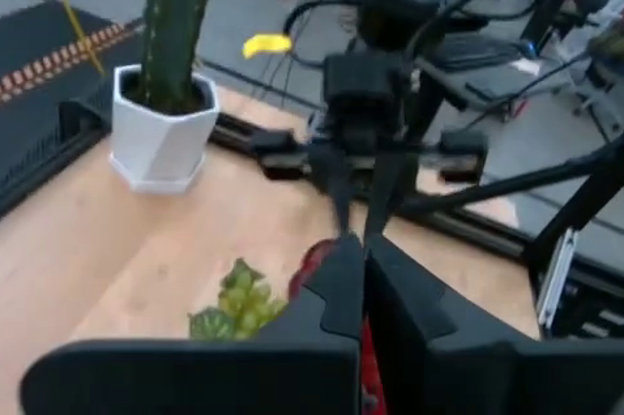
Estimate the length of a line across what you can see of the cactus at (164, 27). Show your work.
Real size ≈ 5.8 cm
Edge pixels: (145, 26), (198, 30)
Apparent size = √((198 - 145)² + (30 - 26)²) = 53 px
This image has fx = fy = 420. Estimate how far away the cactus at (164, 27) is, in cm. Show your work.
Distance from the camera = focal length · real size / apparent size = 420 · 5.8 / 53 = 46.0 cm
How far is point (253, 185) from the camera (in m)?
0.675
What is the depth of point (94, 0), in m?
2.833
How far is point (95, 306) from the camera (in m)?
0.457
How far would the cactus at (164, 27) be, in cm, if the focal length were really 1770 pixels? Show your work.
Distance from the camera = focal length · real size / apparent size = 1770 · 5.8 / 53 = 193.7 cm
